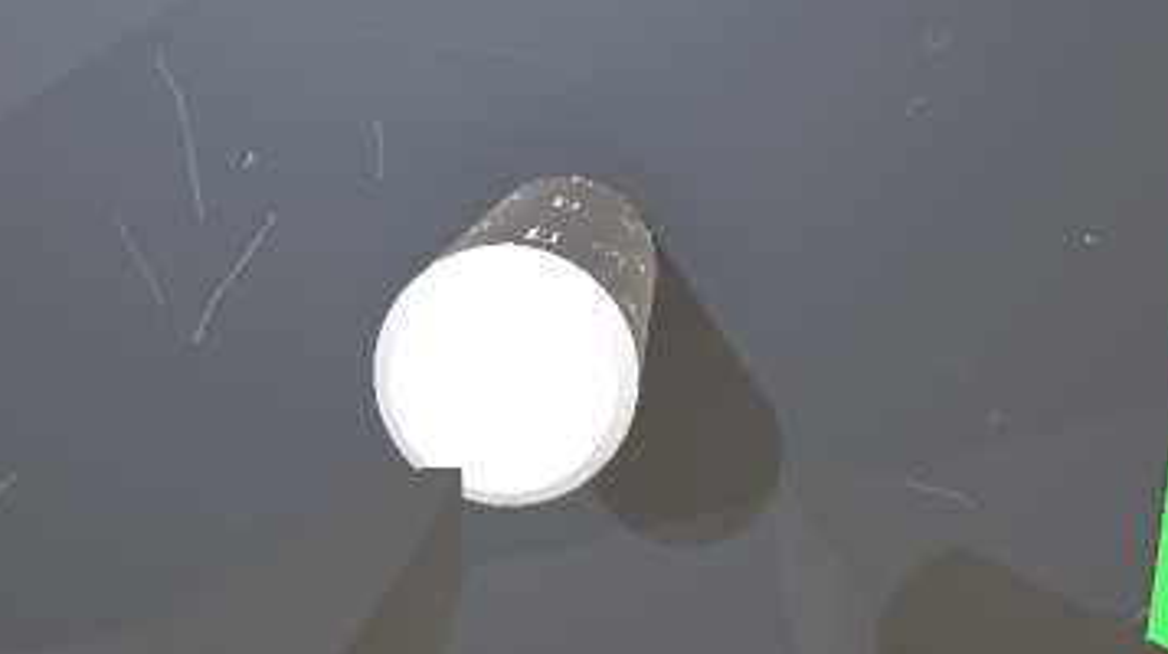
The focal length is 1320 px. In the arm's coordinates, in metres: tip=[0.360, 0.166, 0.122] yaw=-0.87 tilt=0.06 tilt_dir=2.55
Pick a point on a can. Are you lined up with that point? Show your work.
Can: pixel (521, 344)
Where the gripper would land: (660, 249)
Error right in the picture ~ -0.024 m
Error up in the picture ~ 0.003 m
Picture right, in the arm's axes = (cos(yaw), sin(yaw)) = (cos(-0.87), sin(-0.87)) = (0.645, -0.764)
Picture up, in the arm's axes = (-sin(yaw), cos(yaw)) = (0.764, 0.645)
Move = error right * picture right + error up * picture up = -0.024 * (0.645, -0.764) + 0.003 * (0.764, 0.645) = (-0.013, 0.020) m
Goal = tip + move = (0.360, 0.166) + (-0.013, 0.020) = (0.347, 0.186) m
Distance to move = sqrt((-0.013)**2 + 0.020**2) = 0.024 m
Lined up (within 0.02 m)? 0.024 >= 0.02, so no
